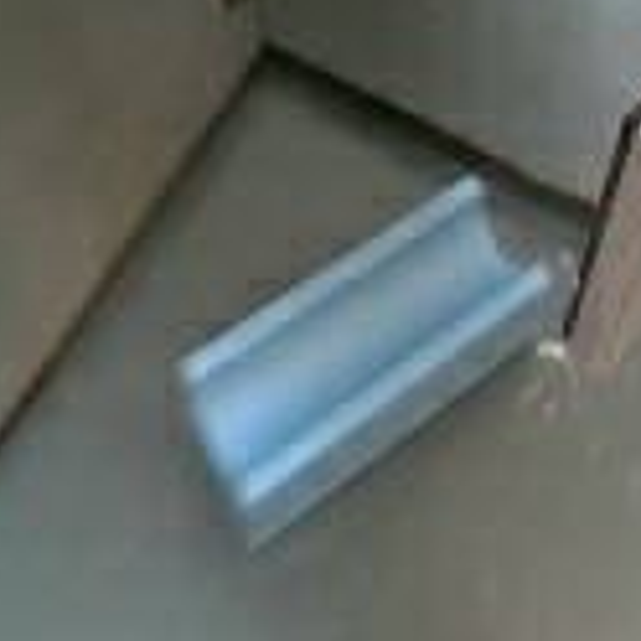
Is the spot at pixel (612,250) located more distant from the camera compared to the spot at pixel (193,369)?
nope

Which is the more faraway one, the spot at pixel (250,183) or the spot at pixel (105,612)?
As for the spot at pixel (250,183) and the spot at pixel (105,612), the farther away is the spot at pixel (250,183).

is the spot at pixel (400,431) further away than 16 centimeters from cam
yep

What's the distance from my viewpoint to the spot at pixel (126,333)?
The spot at pixel (126,333) is at a depth of 25.0 centimeters.

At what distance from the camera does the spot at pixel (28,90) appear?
In this image, the depth of the spot at pixel (28,90) is roughly 23.7 centimeters.

